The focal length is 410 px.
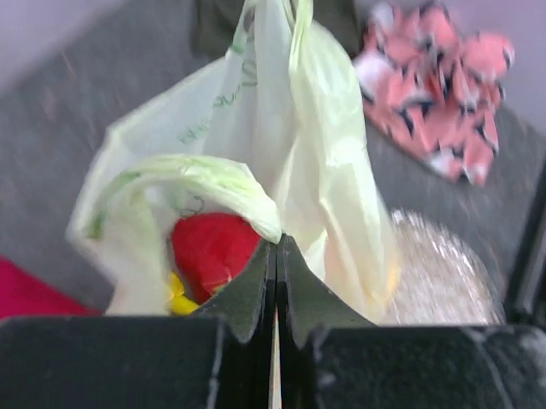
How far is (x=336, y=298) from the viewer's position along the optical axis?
0.091 m

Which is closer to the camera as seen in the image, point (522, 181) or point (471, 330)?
point (471, 330)

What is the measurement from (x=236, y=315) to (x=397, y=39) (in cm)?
65.7

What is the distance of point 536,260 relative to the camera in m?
0.619

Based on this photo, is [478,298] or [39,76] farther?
[478,298]

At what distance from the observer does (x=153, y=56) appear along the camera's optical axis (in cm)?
56.9

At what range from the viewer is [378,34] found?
63.6cm

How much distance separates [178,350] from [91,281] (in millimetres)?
465

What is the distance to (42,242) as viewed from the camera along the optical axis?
45.0 cm

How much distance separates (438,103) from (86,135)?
0.495 m

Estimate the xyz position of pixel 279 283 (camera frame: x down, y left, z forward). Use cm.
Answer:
(2.0, -0.2, 10.1)

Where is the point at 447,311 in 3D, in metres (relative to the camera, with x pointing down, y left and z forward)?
(0.143, -0.233, 0.539)

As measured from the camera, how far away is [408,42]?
634 mm

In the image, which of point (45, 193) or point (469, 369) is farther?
point (45, 193)

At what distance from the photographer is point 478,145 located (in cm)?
62.0

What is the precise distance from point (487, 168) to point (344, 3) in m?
0.357

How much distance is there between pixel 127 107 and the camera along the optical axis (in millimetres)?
532
